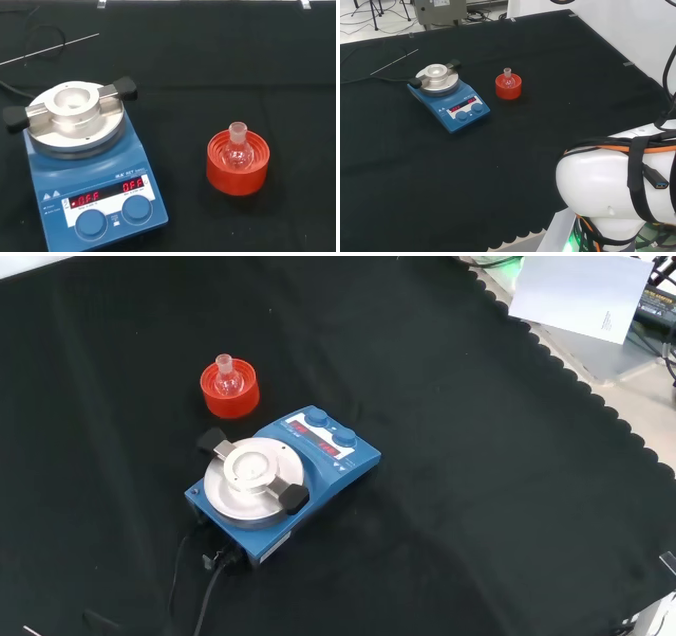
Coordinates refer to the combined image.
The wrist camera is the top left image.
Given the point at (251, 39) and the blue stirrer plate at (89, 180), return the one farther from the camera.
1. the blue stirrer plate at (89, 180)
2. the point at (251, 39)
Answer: 2
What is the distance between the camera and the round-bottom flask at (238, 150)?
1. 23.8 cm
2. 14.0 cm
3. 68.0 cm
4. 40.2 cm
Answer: 3
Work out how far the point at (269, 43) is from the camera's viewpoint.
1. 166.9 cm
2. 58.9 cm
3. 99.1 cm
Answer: 3
